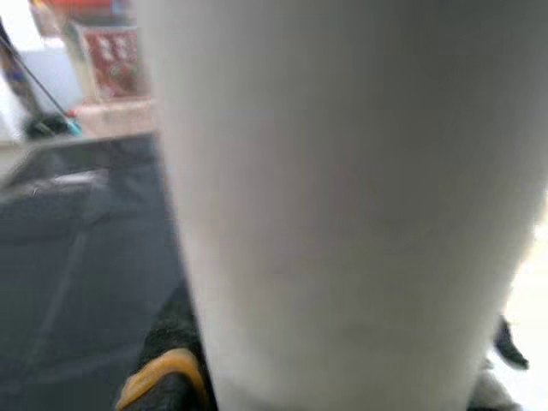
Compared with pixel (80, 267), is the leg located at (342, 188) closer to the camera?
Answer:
yes
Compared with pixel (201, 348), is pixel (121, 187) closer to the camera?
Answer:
no
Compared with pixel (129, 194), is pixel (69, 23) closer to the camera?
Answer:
no
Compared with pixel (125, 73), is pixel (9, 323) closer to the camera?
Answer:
yes
